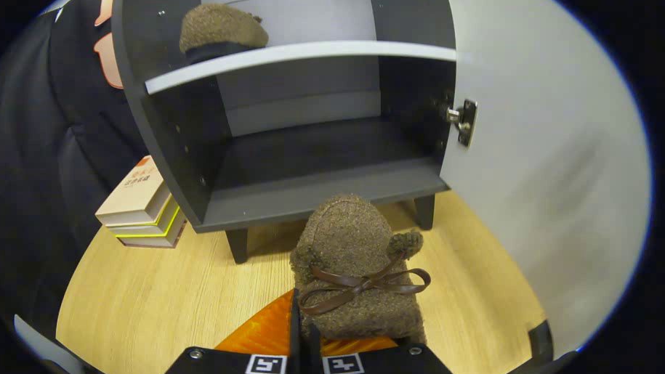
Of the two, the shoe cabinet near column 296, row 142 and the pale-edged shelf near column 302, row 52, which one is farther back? Of the shoe cabinet near column 296, row 142 and the pale-edged shelf near column 302, row 52, the more remote from the camera is the shoe cabinet.
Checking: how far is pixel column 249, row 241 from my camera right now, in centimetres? From where the picture was taken, pixel column 249, row 241 is about 38.5 cm away.
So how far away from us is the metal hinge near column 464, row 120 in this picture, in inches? The distance between the lens and the metal hinge near column 464, row 120 is 8.9 in.
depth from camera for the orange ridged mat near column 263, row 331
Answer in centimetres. The distance from the camera to the orange ridged mat near column 263, row 331 is 8.6 cm.
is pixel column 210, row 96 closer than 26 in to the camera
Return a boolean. true
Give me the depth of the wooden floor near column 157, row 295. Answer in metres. Seen from the camera, the wooden floor near column 157, row 295 lies at a depth of 0.271 m.
